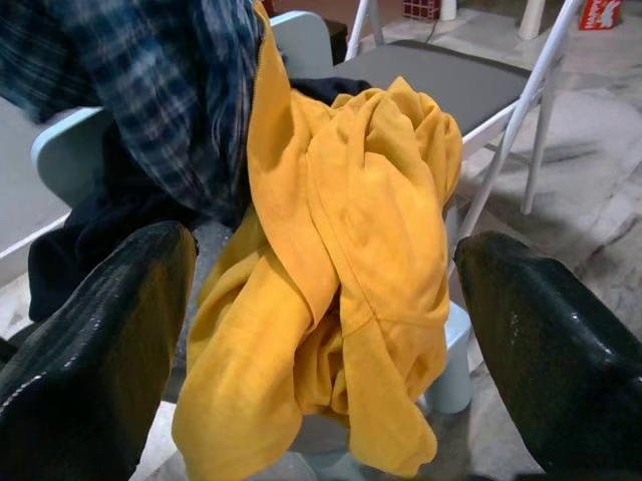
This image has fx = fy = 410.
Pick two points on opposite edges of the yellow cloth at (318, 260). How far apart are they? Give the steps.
Actual size ~ 13.6 cm
Edges: (230, 244), (447, 284)
Size in the image = sqrt((447 - 230)**2 + (284 - 244)**2) = 221 px
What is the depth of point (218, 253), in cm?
29.8
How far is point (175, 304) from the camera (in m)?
0.088
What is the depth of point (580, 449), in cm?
6.3
